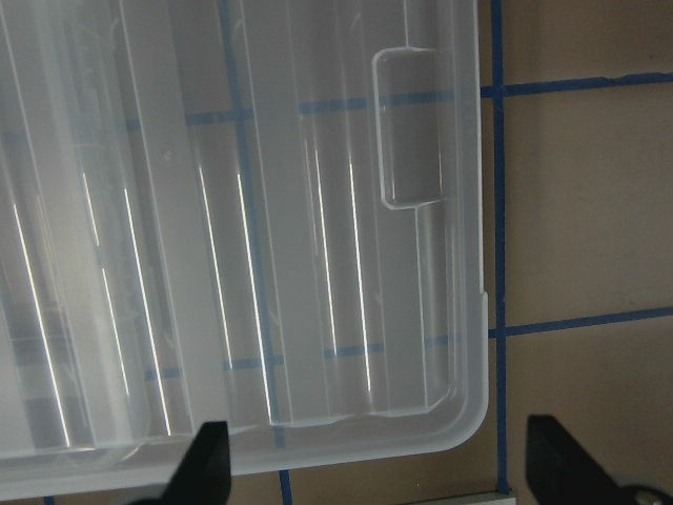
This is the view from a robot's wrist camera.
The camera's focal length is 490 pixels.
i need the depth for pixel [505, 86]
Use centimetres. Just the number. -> 45.2
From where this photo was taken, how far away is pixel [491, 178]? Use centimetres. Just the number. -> 47.0
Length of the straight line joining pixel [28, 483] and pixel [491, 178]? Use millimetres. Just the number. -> 444
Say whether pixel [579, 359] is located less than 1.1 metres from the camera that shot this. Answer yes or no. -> Yes.
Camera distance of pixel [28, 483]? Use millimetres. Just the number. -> 323
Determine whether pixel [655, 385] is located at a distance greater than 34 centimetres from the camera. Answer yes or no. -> Yes.
